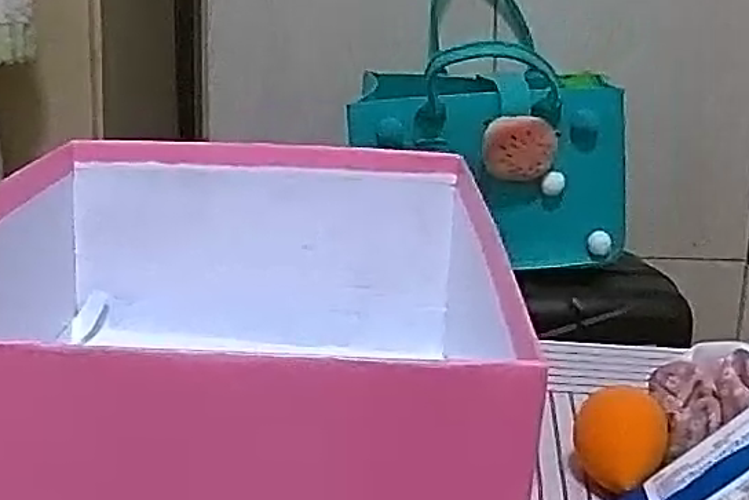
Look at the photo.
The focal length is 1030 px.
<question>If a finger tracing straight across the picture must touch the orange sponge before the pink shoebox, does it start from the right or left?</question>
<answer>Right</answer>
<question>To make the pink shoebox bump the orange sponge by a sideways shove, should the shove go leftward or rightward, as the camera sees it?</question>
<answer>Rightward</answer>
<question>Would the orange sponge need a longer hook than the pink shoebox to pull it in to the camera?</question>
<answer>Yes</answer>
<question>Would a student be correct in claiming the camera is closer to the orange sponge than to the pink shoebox?</question>
<answer>No</answer>
